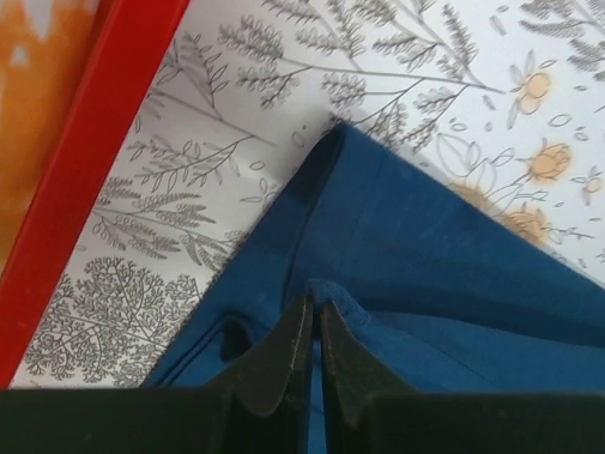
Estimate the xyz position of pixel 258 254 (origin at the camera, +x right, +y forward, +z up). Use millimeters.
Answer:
(-21, 223, -13)

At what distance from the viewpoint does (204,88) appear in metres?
0.189

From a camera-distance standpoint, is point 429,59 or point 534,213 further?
point 534,213

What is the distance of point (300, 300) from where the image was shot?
142mm

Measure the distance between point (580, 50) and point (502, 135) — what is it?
0.150 ft

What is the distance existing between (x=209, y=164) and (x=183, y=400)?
17.8 cm

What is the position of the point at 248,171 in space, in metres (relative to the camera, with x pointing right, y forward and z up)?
(-0.023, 0.207, 0.024)

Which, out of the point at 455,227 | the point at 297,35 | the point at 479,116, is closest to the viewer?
the point at 297,35

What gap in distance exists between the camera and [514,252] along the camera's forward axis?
0.784ft

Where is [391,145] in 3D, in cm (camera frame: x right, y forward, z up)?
(3.9, 20.8, 3.6)

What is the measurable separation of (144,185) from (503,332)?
0.204 m

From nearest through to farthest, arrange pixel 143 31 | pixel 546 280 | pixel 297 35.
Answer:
pixel 143 31 → pixel 297 35 → pixel 546 280

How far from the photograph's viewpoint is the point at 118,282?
0.223 m

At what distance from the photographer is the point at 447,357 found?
0.259 metres

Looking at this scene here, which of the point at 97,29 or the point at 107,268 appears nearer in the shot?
the point at 97,29

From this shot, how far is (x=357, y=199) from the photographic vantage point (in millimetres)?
217

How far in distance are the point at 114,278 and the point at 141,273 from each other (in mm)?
13

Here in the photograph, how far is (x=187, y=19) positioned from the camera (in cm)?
17.9

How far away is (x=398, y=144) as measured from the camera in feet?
0.685

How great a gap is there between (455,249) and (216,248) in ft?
0.388

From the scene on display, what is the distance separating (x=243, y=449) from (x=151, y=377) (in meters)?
0.228

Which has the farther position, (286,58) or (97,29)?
(286,58)

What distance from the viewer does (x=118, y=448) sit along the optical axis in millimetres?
30
